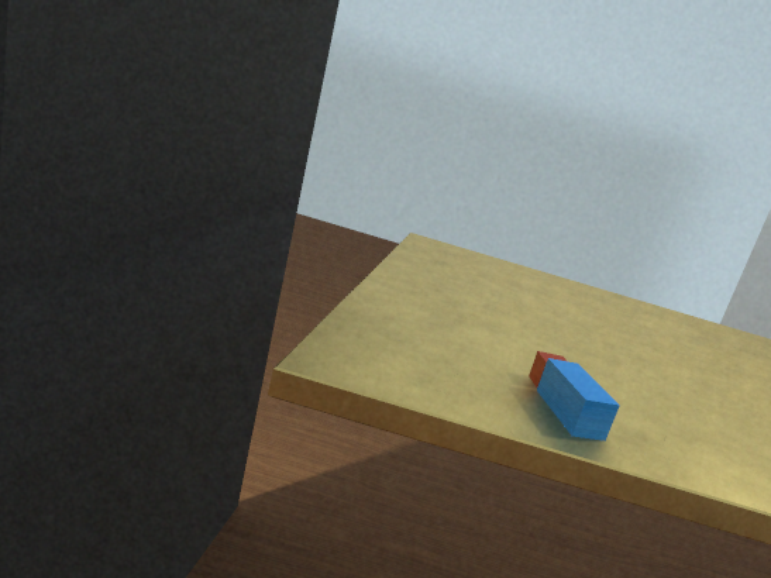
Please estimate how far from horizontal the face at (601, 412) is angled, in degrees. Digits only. 90
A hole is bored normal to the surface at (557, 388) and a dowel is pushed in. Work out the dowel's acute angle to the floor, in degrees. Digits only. 0
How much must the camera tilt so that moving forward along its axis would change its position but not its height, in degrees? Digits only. 15
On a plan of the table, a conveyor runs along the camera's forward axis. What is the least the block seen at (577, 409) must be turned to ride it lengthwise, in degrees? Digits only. 12
